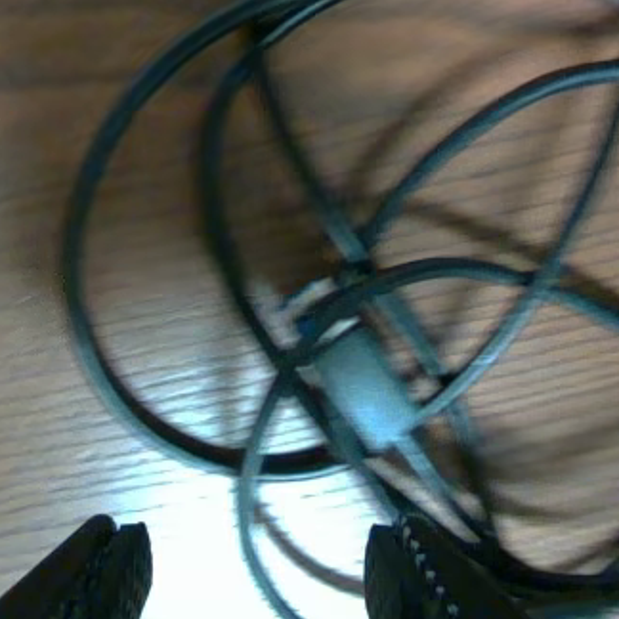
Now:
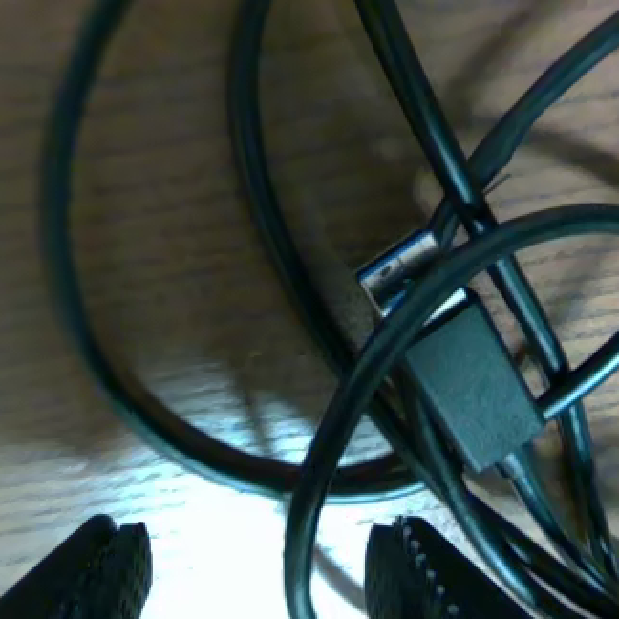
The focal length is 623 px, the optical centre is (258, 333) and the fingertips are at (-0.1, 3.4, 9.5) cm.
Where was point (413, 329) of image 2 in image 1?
[316, 345]
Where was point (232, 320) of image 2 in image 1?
[200, 341]
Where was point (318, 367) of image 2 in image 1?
[265, 376]
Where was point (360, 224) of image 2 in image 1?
[290, 271]
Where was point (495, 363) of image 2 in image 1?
[381, 371]
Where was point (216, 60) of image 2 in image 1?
[186, 157]
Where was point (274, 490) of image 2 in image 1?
[234, 469]
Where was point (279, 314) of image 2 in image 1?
[235, 337]
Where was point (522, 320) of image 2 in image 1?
[410, 340]
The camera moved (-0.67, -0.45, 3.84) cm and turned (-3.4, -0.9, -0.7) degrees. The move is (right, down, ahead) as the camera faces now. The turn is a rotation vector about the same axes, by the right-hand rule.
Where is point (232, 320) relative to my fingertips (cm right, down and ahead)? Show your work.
Same point in image 1: (200, 341)
Lens distortion: small
With the camera's turn undone = (200, 341) rotated by (3.4, 0.9, 0.7) degrees = (210, 303)
Disparity in x = 210 - 232 = -22 px
Pixels from centre = 210 - 258 = -48 px
Depth = (focal length × move right - pixels from centre × move ahead) / disparity = (623 × (-0.67) - (-48) × 3.84) / (-22) = (-417.41 - (-184.32)) / (-22) = -233.09 / (-22) = 10.6 cm
Right of the camera = (x - centre x) × depth / focal length = (232 - 258) × 10.6 / 623 = -0.4 cm
Down from the camera = (y - centre y) × depth / focal length = (320 - 333) × 10.6 / 623 = -0.2 cm
From the fingertips = (right, down, depth) - fingertips = (-0.4, -0.2, 10.6) - (-0.1, 3.4, 9.5) = (-0.3, -3.6, 1.1) cm
If I closed now, would that point be between the fingertips? no
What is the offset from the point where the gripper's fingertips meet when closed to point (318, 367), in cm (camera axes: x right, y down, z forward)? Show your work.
Same point in image 1: (265, 376)
Lens distortion: small
With the camera's turn undone = (265, 376) rotated by (3.4, 0.9, 0.7) degrees = (274, 339)
Disparity in x = 274 - 318 = -44 px
Pixels from centre = 274 - 258 = 16 px
Depth = (focal length × move right - pixels from centre × move ahead) / disparity = (623 × (-0.67) - 16 × 3.84) / (-44) = (-417.41 - 61.44) / (-44) = -478.85 / (-44) = 10.9 cm
Right of the camera = (x - centre x) × depth / focal length = (318 - 258) × 10.9 / 623 = 1.0 cm
Down from the camera = (y - centre y) × depth / focal length = (367 - 333) × 10.9 / 623 = 0.6 cm
From the fingertips = (right, down, depth) - fingertips = (1.0, 0.6, 10.9) - (-0.1, 3.4, 9.5) = (1.1, -2.8, 1.4) cm
If I closed now, would that point be between the fingertips? no
